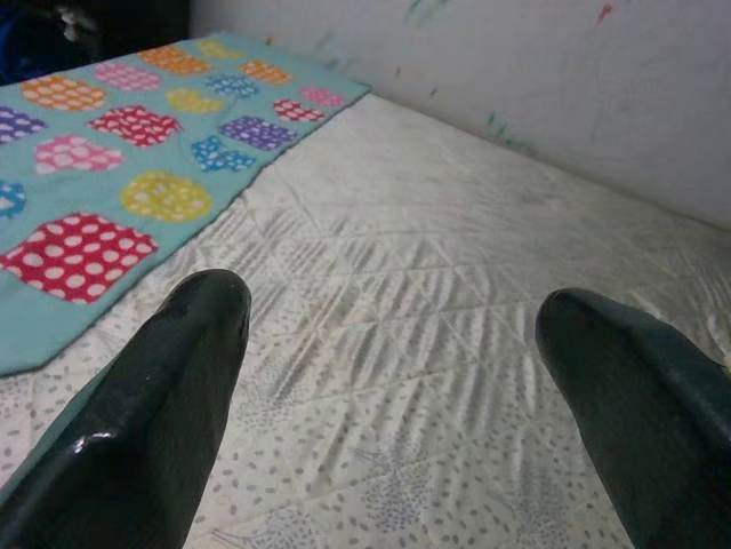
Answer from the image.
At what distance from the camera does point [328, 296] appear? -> approximately 642 millimetres
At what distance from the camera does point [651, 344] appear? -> approximately 71 millimetres
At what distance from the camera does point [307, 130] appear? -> approximately 1045 millimetres
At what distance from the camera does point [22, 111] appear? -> approximately 782 millimetres
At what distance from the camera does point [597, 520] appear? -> approximately 490 millimetres
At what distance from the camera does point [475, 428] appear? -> approximately 539 millimetres
